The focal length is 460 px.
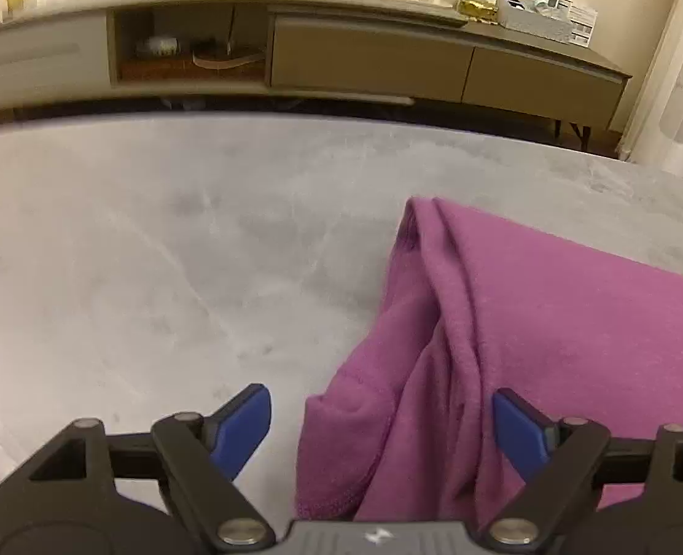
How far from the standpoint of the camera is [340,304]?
243mm

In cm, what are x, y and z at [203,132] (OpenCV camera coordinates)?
(-12.2, -12.7, 37.7)

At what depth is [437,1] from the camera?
125.5 centimetres

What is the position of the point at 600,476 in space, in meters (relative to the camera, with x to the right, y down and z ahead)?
(0.056, 0.044, 0.082)

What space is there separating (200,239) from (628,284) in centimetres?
24.1

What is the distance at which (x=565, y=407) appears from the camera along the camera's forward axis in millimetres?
151

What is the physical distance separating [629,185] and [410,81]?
3.083ft

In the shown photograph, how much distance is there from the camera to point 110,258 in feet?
0.823

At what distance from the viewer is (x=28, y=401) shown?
17.5 centimetres

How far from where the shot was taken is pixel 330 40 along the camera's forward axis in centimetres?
112.9

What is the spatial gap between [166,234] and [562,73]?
135.9cm

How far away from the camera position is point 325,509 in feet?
0.476

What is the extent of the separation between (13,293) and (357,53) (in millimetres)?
1152

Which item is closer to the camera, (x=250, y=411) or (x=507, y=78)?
(x=250, y=411)

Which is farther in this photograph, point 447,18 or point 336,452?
point 447,18

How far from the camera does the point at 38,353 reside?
0.195m

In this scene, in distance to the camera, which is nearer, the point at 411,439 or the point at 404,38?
the point at 411,439

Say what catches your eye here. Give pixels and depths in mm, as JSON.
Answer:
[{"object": "counter", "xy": [131, 255], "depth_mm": 254}, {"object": "folded garment", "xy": [580, 322], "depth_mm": 175}, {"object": "sideboard", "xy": [365, 52], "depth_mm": 1159}]
